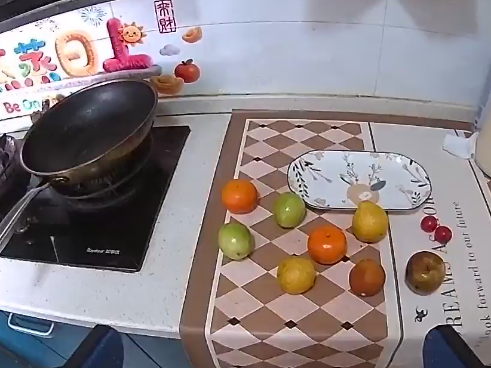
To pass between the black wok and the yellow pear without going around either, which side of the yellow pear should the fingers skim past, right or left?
left

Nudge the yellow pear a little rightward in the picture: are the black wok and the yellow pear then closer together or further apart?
further apart

